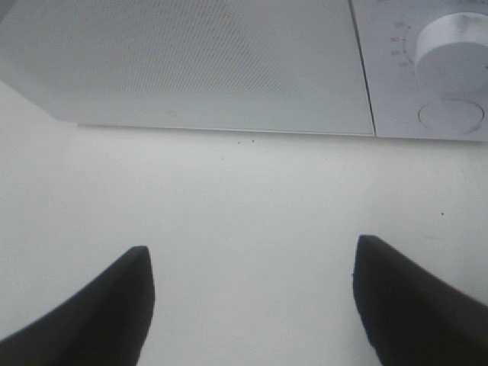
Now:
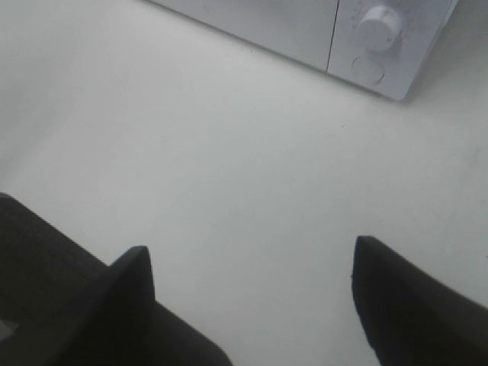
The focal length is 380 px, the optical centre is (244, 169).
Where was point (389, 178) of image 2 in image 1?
out of view
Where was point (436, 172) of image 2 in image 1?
out of view
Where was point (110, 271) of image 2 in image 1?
on the gripper
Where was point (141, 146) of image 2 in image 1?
hidden
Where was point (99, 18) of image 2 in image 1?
[43, 169]
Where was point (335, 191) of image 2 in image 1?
hidden
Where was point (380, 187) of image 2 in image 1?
out of view
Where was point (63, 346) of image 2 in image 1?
on the gripper
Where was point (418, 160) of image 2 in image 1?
out of view
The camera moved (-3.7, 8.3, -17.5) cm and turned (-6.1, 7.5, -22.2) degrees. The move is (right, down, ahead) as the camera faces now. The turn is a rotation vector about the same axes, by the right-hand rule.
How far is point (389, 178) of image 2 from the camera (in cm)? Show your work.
Match in image 1: out of view, so can't triangulate
Depth by eye ≈ 41.4 cm
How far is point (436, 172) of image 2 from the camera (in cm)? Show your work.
Match in image 1: out of view, so can't triangulate
Depth by eye ≈ 41.4 cm
